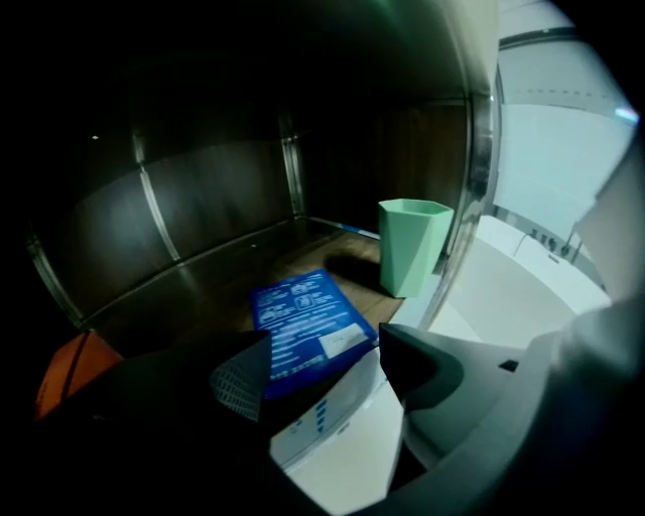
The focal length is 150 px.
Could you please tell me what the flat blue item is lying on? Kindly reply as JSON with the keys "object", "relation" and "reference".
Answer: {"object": "flat blue item", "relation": "on", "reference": "brown wooden-looking surface"}
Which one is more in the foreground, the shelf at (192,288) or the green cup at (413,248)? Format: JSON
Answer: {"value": "green cup"}
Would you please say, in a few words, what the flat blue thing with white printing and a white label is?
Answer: A blue packet
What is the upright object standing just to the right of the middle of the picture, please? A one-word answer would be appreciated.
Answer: Cup
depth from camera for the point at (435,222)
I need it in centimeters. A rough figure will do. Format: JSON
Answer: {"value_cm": 10}
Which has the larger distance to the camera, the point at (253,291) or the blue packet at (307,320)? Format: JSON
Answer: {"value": "point at (253,291)"}
